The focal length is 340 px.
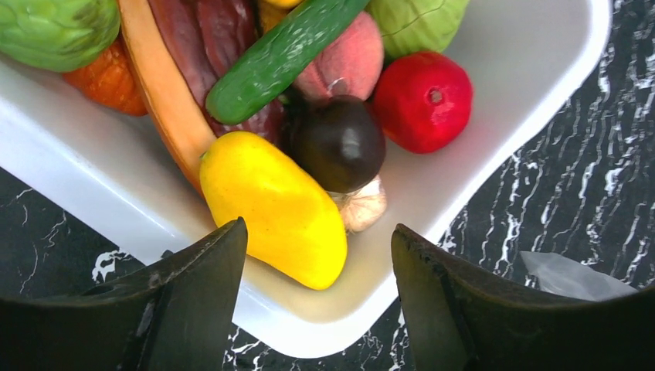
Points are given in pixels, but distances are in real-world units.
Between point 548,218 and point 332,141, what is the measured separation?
0.403 m

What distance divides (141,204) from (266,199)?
0.200 feet

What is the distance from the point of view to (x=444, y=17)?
0.771ft

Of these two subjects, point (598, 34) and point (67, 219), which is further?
point (67, 219)

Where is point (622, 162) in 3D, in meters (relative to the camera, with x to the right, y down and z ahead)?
(0.439, -0.038, 0.481)

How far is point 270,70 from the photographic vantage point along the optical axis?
190mm

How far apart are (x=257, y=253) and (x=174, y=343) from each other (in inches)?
4.52

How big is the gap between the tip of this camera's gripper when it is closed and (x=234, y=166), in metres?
0.061

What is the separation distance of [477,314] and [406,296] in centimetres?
5.8

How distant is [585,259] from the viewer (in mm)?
497

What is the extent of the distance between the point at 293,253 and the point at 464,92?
156 millimetres

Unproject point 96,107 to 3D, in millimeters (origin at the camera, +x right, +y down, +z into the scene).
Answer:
(-146, -52, 213)

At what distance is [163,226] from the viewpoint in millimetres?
162

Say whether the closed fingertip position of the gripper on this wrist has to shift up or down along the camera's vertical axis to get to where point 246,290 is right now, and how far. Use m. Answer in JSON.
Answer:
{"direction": "down", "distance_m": 0.036}

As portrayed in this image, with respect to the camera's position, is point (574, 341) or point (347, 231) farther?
point (347, 231)

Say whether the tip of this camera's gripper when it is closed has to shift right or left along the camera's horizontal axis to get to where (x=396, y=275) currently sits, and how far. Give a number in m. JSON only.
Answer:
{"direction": "right", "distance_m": 0.033}

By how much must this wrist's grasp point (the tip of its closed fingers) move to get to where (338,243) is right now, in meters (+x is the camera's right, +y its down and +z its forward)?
(0.013, 0.016, 0.068)

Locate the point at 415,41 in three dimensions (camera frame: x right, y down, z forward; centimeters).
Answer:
(6.9, -10.8, 24.3)

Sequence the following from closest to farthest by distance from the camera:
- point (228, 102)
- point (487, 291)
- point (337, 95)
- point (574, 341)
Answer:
point (574, 341) < point (487, 291) < point (228, 102) < point (337, 95)

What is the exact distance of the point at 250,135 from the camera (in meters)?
0.190

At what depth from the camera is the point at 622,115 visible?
461mm

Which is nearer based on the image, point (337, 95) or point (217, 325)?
point (217, 325)

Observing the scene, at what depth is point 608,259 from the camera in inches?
20.23

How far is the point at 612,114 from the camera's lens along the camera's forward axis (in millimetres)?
456

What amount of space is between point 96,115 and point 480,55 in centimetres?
29.7

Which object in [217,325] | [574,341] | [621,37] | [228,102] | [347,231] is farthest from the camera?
[621,37]

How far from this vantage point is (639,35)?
1.451 ft
